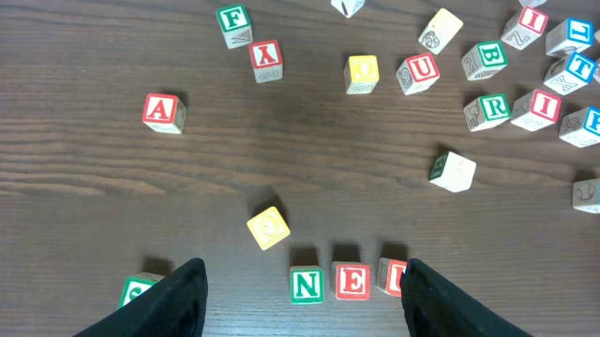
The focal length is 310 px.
Prompt: Tell me how far into the scene the spot at pixel (118, 128) sits, measured from the camera. No need to be exact.
Response: 32 cm or so.

Prompt: In this photo, does the spot at pixel (295, 136) lie less than 25 cm from the point the shot was taken from? Yes or no?
Response: no

Prompt: What's the camera's distance to the spot at pixel (473, 73)? No need to be exact.
Response: I'd say 34 cm.

Prompt: What's the z-distance of the spot at pixel (331, 159) from the camera? No need to be exact.
Response: 33 cm or so.

Prompt: Could you estimate how far the spot at pixel (386, 65) is from the camera? No need to be exact.
Response: Its depth is about 35 cm.

